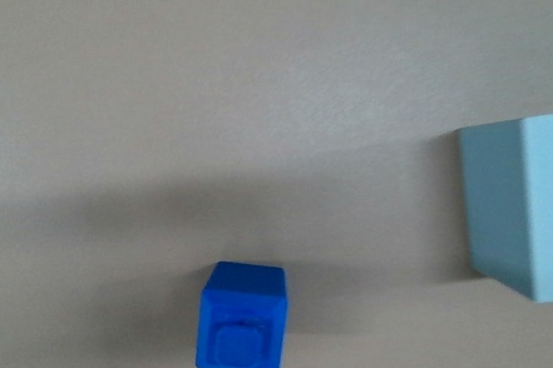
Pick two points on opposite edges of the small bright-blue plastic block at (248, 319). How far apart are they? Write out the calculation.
Physical span: about 4.6 cm
Endpoints: (199, 314), (285, 323)
Span in the image = sqrt((285 - 199)^2 + (323 - 314)^2) = 86 px
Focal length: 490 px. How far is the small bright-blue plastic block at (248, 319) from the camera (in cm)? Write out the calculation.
Depth = focal length * physical span / span in the image = 490 * 4.6 / 86 = 26.2 cm
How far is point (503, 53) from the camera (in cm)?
29.4
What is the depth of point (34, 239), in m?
0.327
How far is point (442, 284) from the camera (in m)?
0.317
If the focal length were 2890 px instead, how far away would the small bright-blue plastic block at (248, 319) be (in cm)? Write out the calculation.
Depth = focal length * physical span / span in the image = 2890 * 4.6 / 86 = 154.6 cm
